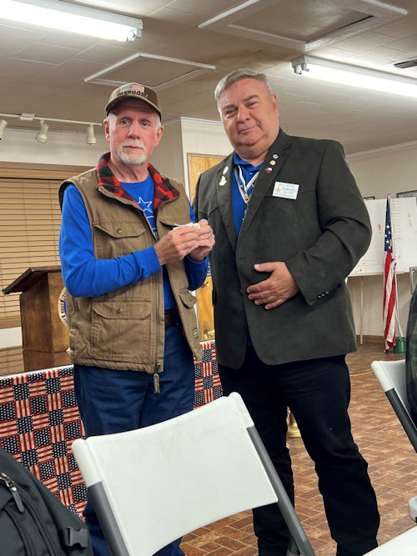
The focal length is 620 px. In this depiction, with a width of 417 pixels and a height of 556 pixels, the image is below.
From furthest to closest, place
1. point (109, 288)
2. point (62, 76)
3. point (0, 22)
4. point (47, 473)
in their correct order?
point (62, 76)
point (0, 22)
point (47, 473)
point (109, 288)

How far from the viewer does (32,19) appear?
424cm

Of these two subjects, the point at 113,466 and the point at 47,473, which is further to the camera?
the point at 47,473

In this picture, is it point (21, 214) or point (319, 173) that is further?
point (21, 214)

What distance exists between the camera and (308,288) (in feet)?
6.50

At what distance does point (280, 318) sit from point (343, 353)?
244 millimetres

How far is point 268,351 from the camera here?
2004 mm

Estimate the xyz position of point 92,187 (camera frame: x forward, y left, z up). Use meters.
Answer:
(1.93, 0.36, 0.28)

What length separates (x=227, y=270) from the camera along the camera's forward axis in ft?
7.11

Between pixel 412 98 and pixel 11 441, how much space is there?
6.32 m

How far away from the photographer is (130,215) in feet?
6.38

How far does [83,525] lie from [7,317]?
6.92m

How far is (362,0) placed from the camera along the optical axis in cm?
433

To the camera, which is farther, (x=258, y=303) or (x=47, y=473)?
(x=47, y=473)

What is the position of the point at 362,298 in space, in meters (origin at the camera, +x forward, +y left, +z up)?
(10.02, -2.47, -0.33)

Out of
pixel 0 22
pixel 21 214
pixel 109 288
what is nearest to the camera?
pixel 109 288

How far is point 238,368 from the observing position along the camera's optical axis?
2.15m

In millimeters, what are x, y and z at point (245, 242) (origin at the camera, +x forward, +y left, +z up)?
(2070, -123, 119)

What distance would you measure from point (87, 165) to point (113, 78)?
2.55m

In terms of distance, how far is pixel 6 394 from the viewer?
2.84 metres

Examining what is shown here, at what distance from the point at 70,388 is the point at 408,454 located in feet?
7.74

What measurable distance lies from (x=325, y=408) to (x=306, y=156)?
0.84 m

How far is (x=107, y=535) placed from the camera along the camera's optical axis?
1.14m
